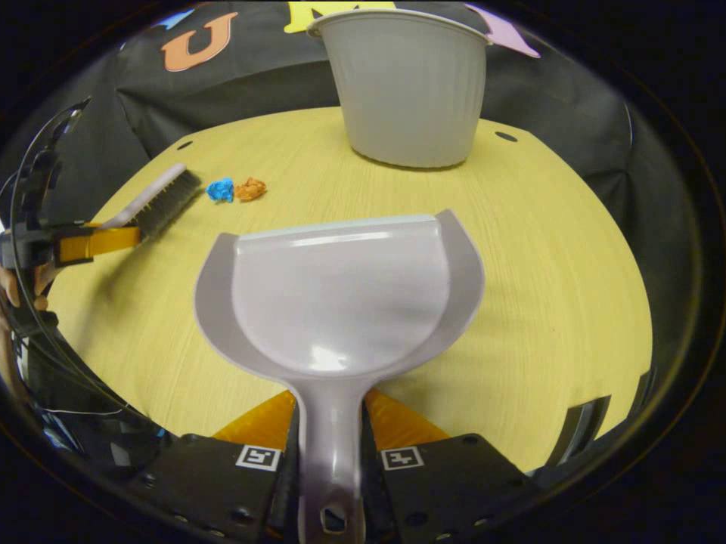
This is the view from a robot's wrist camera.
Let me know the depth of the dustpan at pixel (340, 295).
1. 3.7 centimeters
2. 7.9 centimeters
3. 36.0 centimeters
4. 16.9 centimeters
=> 4
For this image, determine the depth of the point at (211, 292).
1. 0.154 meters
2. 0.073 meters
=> 1
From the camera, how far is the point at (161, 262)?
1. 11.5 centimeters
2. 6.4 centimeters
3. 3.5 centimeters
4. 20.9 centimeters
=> 4
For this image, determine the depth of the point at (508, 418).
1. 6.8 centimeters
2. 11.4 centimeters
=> 2
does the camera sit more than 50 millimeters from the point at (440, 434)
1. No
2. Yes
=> 2
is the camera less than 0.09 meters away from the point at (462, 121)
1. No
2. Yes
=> 1
